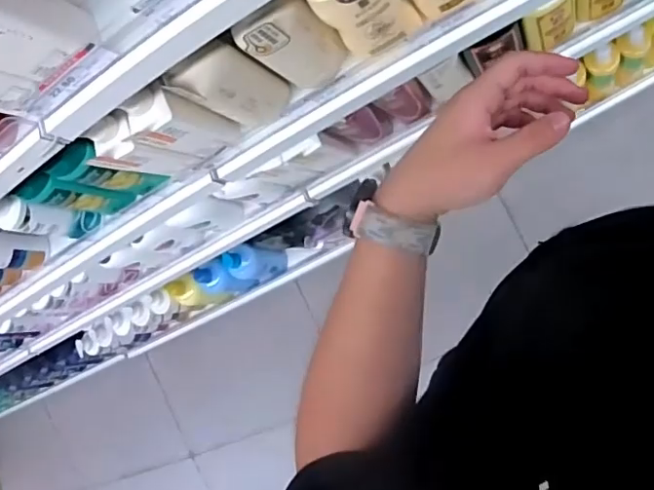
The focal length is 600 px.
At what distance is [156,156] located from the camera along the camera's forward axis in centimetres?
72.7

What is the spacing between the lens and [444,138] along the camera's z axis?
392 mm

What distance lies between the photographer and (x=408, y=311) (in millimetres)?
443

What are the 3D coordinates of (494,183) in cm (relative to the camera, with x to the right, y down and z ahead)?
(11.2, -4.0, 39.0)

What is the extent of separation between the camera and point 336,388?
17.38 inches

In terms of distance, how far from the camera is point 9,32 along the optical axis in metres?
0.399

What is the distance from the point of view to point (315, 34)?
65.7 centimetres

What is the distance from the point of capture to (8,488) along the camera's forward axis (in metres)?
1.930

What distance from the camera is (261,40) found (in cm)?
60.2

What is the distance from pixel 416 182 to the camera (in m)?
0.402

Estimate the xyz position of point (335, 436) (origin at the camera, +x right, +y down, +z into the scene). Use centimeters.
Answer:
(0.4, 14.6, 44.2)
